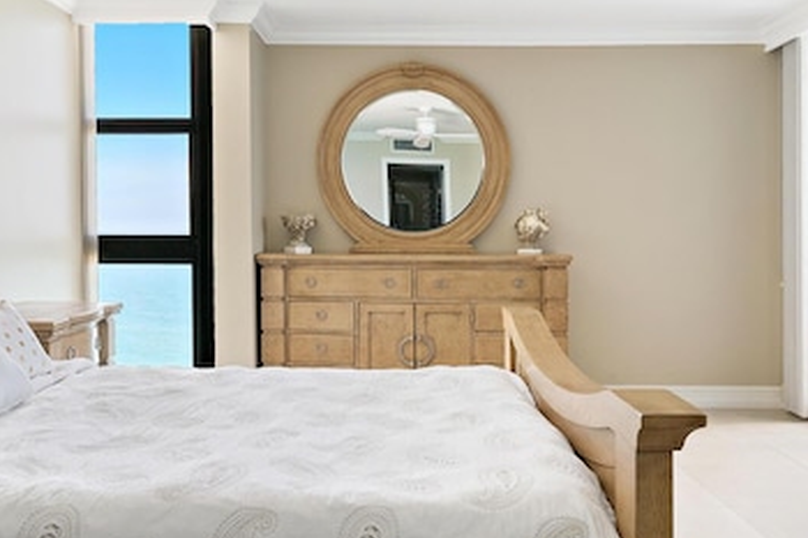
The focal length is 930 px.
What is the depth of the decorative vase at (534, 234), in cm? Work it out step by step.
Opposite edges: (532, 208), (532, 254)
Physical size ≈ 28.8 cm
Size in pixels = 254 - 208 = 46 px
Distance = focal length · physical size / size in pixels = 930 · 28.8 / 46 = 582.3 cm
